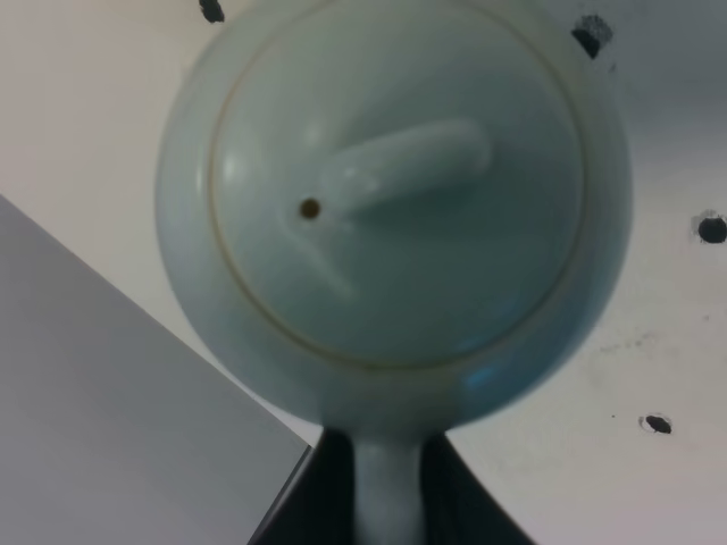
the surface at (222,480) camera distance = 49.8 cm
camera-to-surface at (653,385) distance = 25.3 cm
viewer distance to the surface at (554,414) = 29.4 cm
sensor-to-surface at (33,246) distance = 40.6 cm
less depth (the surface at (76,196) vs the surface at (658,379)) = the surface at (658,379)
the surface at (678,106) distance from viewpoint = 17.4 cm
